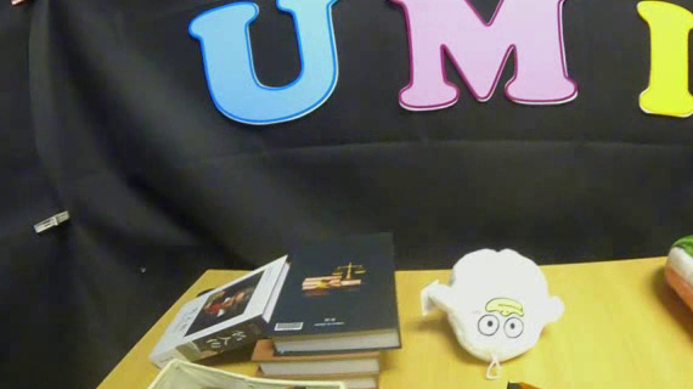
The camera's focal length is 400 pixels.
In the real scene, the spot at <294, 131> and the spot at <655, 34> are separated by 0.817 m, point to point.
In this image, the depth of the spot at <617, 202> is roughly 0.735 m.
The extra depth of the spot at <223, 172> over the spot at <510, 348> is 0.417 m.
Of the pair the spot at <559, 285> and the spot at <294, 131>, the one farther out is the spot at <294, 131>.
